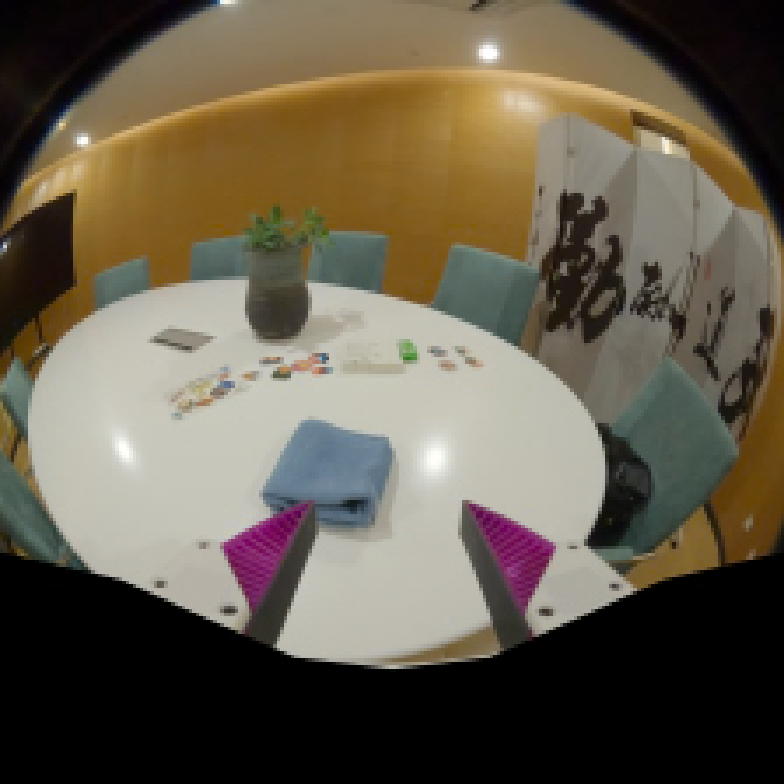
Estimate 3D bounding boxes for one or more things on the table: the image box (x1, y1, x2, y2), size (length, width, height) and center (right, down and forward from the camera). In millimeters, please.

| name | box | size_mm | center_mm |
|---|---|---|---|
| folded blue towel | [262, 420, 392, 525] | [167, 166, 64] | [-91, 122, 459] |

